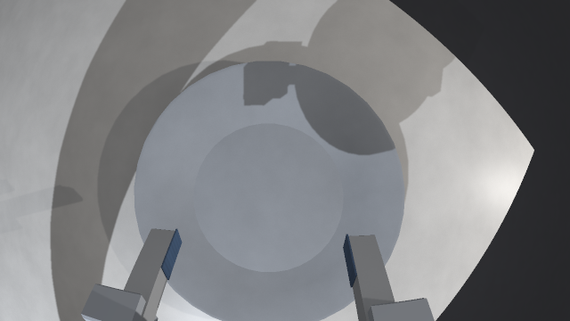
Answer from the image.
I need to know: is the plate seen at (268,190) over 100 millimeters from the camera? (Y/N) Y
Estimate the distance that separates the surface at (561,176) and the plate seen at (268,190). 1608 millimeters
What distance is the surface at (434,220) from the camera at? 223 millimeters
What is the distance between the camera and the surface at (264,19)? 225 millimeters
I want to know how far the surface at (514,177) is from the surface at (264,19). 311 millimeters
